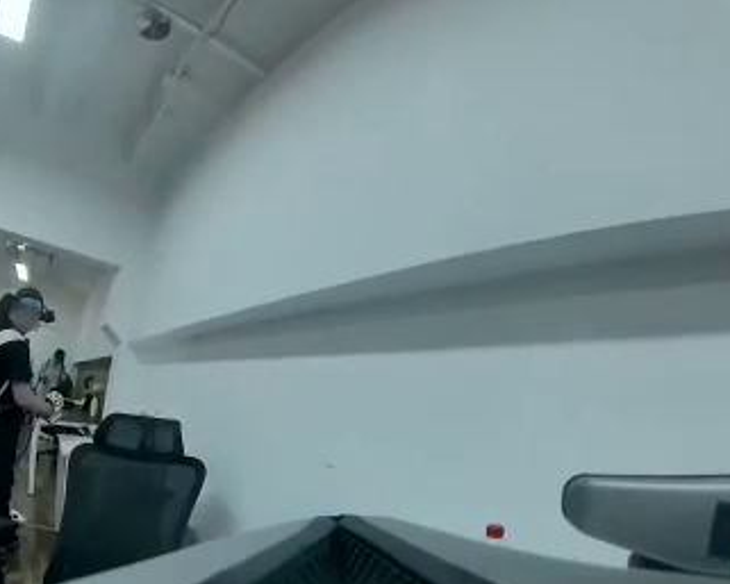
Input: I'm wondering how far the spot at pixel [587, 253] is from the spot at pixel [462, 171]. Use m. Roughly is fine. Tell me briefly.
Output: Straight line: 0.32 m.
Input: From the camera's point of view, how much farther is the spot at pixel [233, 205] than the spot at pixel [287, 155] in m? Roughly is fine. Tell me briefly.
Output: Around 0.21 m, I think.
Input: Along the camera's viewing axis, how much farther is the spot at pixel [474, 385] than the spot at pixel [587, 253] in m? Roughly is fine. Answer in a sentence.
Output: That's about 0.13 m.
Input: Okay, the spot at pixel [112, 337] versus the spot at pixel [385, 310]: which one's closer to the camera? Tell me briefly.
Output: the spot at pixel [385, 310]
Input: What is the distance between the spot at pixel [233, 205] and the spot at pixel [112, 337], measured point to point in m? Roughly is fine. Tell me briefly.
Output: approx 1.97 m
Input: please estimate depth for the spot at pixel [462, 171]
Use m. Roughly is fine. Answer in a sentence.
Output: The camera is 0.79 m from the spot at pixel [462, 171].
